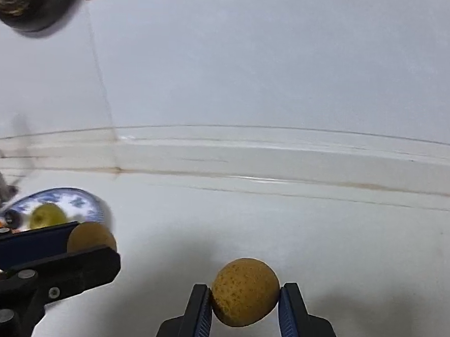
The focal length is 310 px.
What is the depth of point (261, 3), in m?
0.270
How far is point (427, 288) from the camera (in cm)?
23.9
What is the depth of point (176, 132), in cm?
39.1
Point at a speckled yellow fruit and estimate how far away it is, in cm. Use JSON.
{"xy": [246, 286], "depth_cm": 11.4}
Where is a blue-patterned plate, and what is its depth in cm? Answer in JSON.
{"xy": [80, 206], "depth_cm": 35.6}
